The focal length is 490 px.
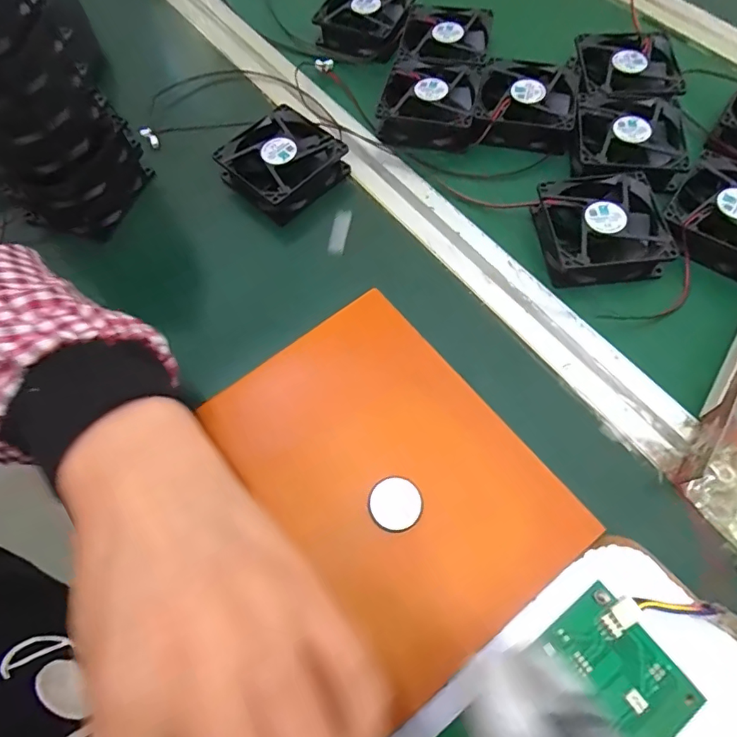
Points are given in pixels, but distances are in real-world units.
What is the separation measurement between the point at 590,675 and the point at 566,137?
0.375 metres

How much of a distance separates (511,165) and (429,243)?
109mm

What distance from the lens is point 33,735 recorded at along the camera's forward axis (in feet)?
0.560

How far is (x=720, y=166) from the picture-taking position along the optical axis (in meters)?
0.362

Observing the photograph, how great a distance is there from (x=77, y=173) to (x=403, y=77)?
271mm

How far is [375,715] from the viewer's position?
0.473 feet

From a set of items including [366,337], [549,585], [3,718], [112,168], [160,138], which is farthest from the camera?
[160,138]

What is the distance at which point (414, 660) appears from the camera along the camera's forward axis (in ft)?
0.790

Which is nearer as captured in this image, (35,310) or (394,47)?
(35,310)

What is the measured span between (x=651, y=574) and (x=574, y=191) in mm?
264

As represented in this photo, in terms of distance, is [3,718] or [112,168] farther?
[112,168]

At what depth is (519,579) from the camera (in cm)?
25.6

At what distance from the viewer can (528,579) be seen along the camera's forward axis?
0.257 metres

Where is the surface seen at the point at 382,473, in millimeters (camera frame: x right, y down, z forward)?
(8, 60, 280)

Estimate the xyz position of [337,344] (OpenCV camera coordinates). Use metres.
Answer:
(-0.020, -0.015, 0.313)

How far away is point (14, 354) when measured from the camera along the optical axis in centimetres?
20.2

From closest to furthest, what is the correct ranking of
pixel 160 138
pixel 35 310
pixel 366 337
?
pixel 35 310, pixel 366 337, pixel 160 138

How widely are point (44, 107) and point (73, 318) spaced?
19.0 cm

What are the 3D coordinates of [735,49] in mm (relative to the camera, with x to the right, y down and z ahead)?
(340, -295, 443)

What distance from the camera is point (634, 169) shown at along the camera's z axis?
0.364m

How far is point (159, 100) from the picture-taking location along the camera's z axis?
0.457 metres

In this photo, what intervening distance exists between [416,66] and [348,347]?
0.926ft

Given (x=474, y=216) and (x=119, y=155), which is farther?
(x=474, y=216)
